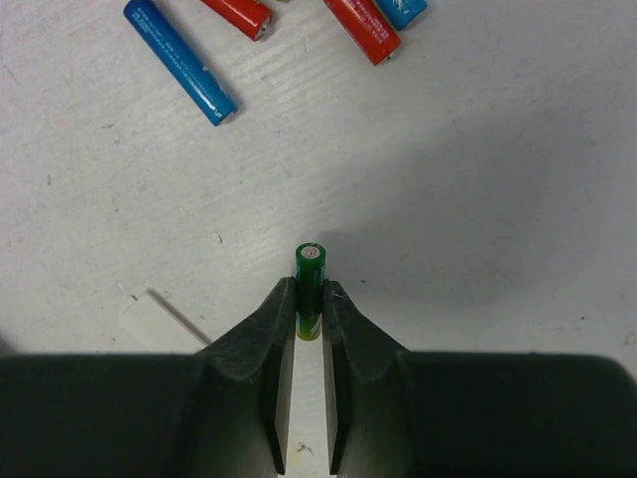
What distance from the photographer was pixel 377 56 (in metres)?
0.112

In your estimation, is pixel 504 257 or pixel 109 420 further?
pixel 504 257

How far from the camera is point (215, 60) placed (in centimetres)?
12.7

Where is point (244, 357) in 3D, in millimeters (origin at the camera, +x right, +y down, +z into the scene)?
(-14, 23, 75)

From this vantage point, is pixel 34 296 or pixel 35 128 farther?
pixel 34 296

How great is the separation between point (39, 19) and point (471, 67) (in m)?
0.142

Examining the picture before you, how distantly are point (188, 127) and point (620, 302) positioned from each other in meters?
0.166

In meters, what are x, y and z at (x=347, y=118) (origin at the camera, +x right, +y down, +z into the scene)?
(0.010, -0.039, 0.128)

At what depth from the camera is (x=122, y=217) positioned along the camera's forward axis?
15.5 cm

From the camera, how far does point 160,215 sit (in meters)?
0.152

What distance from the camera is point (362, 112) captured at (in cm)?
12.7

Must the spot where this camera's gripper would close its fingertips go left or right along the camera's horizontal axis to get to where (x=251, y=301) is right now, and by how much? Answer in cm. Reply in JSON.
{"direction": "left", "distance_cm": 2.4}

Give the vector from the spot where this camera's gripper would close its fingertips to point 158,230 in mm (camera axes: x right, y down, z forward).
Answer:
(-60, -22, 6)

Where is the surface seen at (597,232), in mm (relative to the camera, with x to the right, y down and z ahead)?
(95, -2, 131)

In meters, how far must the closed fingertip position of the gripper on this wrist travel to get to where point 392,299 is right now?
0.033

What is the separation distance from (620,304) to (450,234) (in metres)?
0.067

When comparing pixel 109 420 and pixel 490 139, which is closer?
pixel 109 420

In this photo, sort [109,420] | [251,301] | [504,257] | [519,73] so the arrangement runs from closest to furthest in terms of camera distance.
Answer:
[109,420] < [519,73] < [504,257] < [251,301]

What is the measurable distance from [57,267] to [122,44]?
0.100 metres

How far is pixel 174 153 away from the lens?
14.2 centimetres

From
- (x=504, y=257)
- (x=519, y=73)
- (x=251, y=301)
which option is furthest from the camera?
(x=251, y=301)

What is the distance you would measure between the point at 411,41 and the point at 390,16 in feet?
0.038

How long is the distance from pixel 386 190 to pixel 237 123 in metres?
0.056

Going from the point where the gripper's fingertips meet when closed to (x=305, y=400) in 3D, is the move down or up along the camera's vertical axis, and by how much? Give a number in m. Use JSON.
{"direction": "down", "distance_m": 0.056}

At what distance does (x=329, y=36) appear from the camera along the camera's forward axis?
120 millimetres

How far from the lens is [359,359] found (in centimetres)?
7.3

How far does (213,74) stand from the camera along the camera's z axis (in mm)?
129
